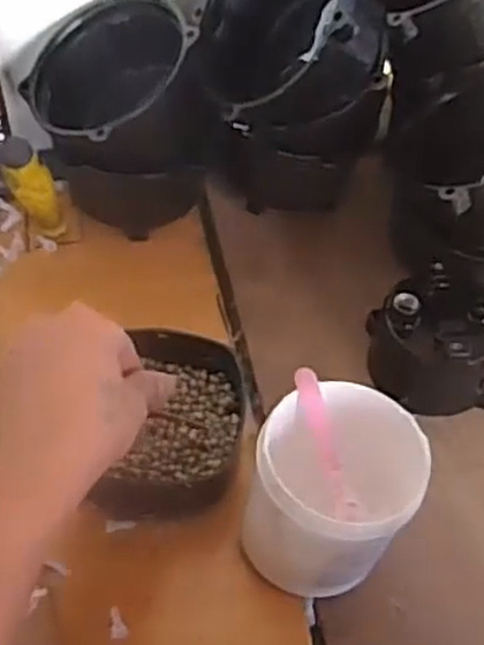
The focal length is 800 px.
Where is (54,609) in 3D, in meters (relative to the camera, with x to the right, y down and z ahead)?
(-0.116, 0.177, 0.476)

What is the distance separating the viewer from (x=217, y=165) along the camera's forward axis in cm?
64.0

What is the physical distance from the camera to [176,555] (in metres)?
0.497

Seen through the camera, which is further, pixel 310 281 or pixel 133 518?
pixel 310 281

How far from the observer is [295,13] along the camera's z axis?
66.9 centimetres

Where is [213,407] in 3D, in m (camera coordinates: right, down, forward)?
(-0.019, 0.059, 0.545)

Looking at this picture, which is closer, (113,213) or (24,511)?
(24,511)

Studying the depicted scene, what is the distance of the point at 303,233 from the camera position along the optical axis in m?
0.675

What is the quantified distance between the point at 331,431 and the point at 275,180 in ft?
0.834

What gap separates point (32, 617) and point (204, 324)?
25.4 centimetres

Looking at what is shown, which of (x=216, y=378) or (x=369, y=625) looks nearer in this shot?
(x=369, y=625)

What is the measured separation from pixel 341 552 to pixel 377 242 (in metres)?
0.299

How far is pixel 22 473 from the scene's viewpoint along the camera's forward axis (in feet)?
1.213

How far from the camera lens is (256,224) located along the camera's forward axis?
0.689 meters

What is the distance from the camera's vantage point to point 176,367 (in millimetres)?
565

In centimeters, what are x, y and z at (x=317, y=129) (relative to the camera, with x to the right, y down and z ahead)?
(5.6, -13.9, 61.2)

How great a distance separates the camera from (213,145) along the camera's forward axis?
632 millimetres

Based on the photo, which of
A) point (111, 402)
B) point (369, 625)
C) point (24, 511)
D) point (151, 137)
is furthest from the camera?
point (151, 137)

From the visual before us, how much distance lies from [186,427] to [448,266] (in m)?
0.219

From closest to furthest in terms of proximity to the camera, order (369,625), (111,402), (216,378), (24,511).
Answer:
(24,511) < (111,402) < (369,625) < (216,378)

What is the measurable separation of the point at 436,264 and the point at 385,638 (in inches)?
10.36

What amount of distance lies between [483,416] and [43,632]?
0.341 metres

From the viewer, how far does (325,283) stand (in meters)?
0.649
